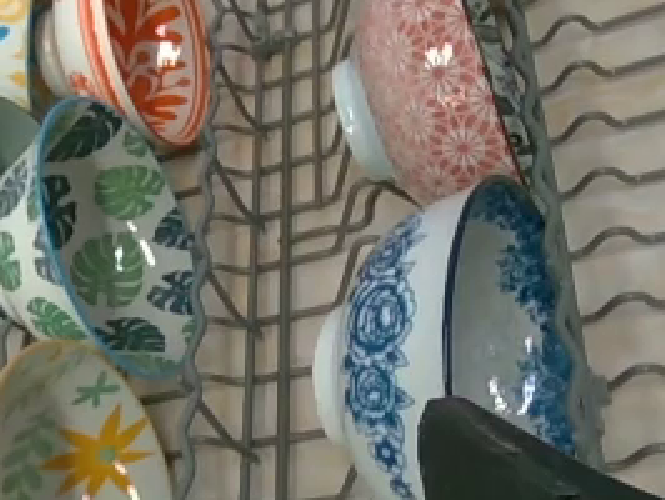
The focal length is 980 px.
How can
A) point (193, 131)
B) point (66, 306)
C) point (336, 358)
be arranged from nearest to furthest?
1. point (336, 358)
2. point (66, 306)
3. point (193, 131)

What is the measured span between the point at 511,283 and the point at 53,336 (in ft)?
0.564

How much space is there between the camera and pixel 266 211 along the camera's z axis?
475 mm

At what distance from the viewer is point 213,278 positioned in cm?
43.7

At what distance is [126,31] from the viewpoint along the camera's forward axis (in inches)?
20.55

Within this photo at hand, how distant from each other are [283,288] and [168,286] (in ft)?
0.184

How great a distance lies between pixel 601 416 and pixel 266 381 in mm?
133

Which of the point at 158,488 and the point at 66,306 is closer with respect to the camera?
the point at 66,306

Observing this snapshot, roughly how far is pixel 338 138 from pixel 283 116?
3.6cm

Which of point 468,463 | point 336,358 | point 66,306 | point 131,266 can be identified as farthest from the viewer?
point 131,266

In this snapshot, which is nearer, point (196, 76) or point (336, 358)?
point (336, 358)

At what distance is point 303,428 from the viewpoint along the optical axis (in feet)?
1.315

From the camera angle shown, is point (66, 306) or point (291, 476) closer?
point (66, 306)

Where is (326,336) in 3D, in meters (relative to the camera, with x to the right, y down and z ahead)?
(-0.003, 0.027, 0.305)

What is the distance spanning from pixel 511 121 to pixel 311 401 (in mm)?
146

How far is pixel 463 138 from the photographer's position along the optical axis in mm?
337

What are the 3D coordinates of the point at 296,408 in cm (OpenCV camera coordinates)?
(-1.6, 6.6, 40.8)

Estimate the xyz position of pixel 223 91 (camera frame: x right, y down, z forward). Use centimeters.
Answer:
(-6.0, -8.6, 53.5)

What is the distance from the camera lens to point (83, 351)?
0.362m

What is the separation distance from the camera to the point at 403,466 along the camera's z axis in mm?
264

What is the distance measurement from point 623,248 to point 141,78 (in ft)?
0.860

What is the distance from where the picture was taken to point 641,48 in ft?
1.471

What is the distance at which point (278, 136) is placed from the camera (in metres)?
0.499
